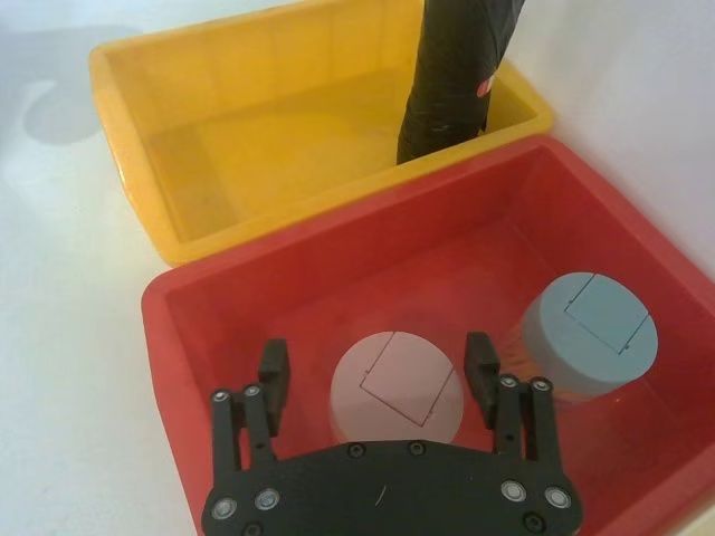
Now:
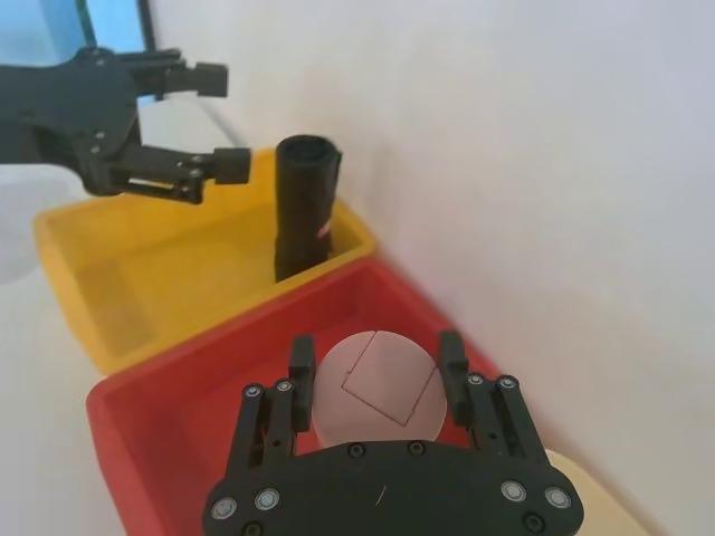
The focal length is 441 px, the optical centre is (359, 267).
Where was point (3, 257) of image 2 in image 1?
[67, 113]
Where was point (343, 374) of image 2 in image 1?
moved
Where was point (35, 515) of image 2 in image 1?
[91, 428]
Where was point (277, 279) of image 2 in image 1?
[399, 160]
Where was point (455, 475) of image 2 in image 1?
on the gripper
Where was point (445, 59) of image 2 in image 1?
out of view
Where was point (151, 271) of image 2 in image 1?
[236, 143]
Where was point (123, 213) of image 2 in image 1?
[203, 59]
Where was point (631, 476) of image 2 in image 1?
out of view
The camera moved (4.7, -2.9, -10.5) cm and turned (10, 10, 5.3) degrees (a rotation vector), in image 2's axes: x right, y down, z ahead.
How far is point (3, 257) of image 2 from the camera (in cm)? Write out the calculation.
Same point in image 1: (67, 113)
Lens distortion: small
Corrected for the turn = (67, 113) rotated by (-10, -10, -5.3) degrees = (-54, 213)
Disparity in x = -54 − 3 = -57 px
Pixels from centre = -54 − 359 = -413 px
Depth = (focal length × move right − pixels from centre × move ahead) ÷ disparity = (441 × 4.7 − (-413) × (-10.5)) ÷ (-57) = (2072.7 − 4336.5) ÷ (-57) = -2263.8 ÷ (-57) = 39.7 cm
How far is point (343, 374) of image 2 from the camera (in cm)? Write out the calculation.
Same point in image 1: it moved, so can't triangulate
Depth by eye ≈ 16.5 cm
